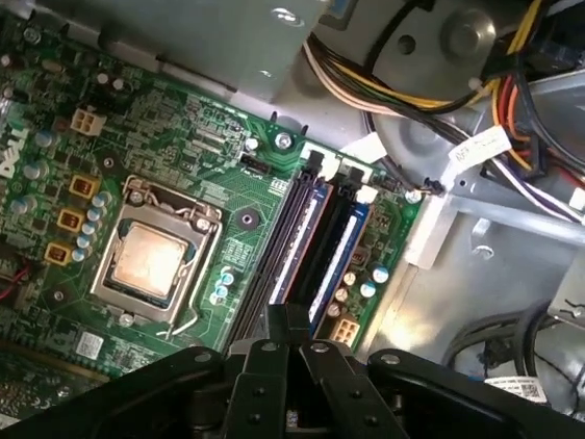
Determine the physical width of the processor socket @ (167,231).
A) 0.109 metres B) 0.052 metres
Answer: B
What's the distance between the motherboard @ (117,217) and the green main board @ (167,134)?
A) 0.022 metres B) 0.106 metres C) 0.048 metres
Answer: C
